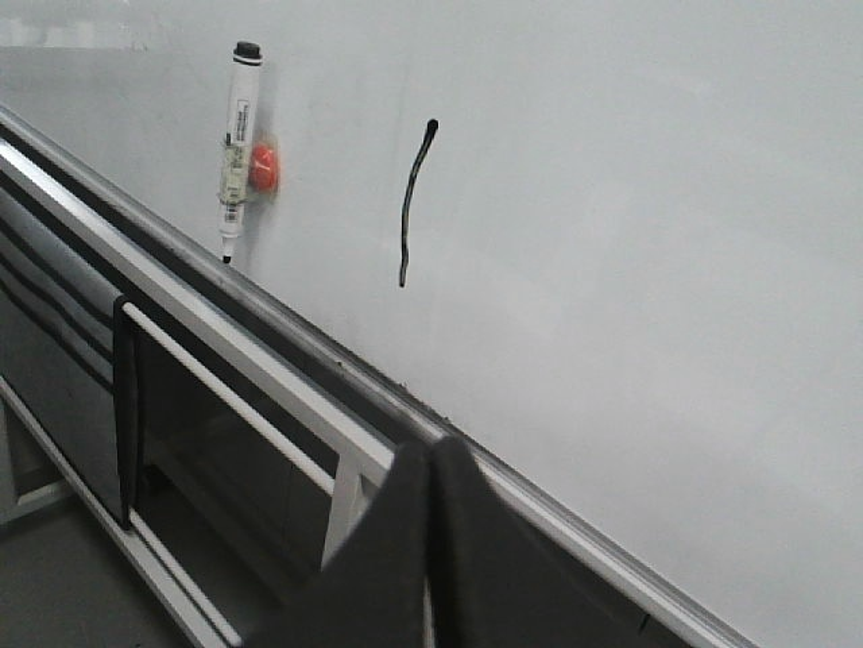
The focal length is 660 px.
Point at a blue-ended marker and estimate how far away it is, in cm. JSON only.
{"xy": [247, 53], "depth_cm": 35.4}
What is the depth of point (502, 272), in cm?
30.3
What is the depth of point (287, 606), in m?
0.067
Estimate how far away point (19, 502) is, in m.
1.175
